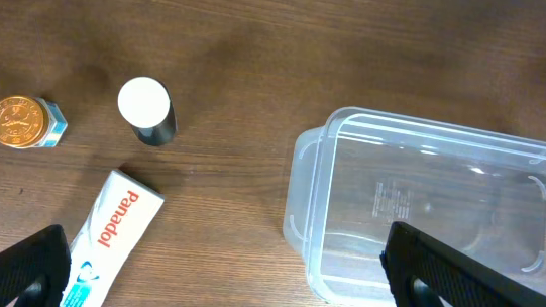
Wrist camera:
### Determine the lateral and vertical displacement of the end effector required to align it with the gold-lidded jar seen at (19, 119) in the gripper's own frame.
Left by 6.1 in, down by 1.2 in

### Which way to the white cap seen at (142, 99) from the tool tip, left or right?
Left

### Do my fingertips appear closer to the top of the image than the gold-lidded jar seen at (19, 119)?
No

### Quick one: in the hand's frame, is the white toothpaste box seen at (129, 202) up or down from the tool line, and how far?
Down by 4.0 in

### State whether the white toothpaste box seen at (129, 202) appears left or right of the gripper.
Left

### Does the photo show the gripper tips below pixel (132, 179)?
Yes

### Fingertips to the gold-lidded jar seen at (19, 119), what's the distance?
Roughly 8.5 in

